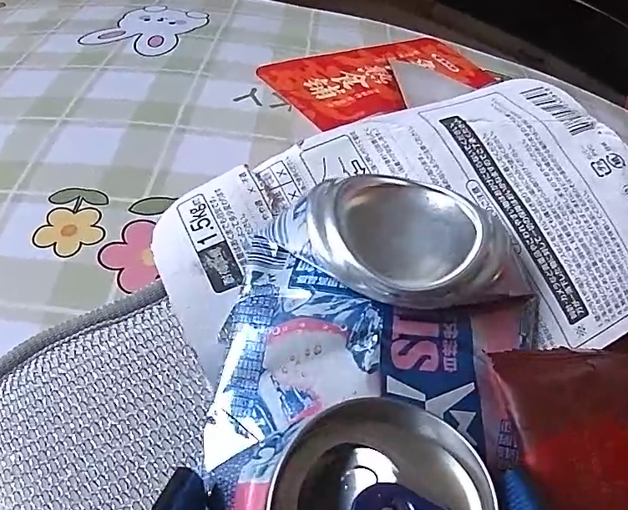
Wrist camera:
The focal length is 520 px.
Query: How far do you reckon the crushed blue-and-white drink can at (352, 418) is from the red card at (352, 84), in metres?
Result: It's about 0.166 m.
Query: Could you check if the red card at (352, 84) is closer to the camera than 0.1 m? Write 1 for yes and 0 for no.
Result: 0
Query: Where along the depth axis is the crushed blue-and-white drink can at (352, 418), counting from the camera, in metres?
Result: I'd say 0.107 m.
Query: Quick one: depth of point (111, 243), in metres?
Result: Point (111, 243) sits about 0.196 m away.
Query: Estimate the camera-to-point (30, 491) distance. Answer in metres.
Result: Somewhere near 0.111 m.
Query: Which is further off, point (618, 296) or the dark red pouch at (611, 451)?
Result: I think point (618, 296).
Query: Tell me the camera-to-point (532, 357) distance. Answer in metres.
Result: Somewhere near 0.125 m.
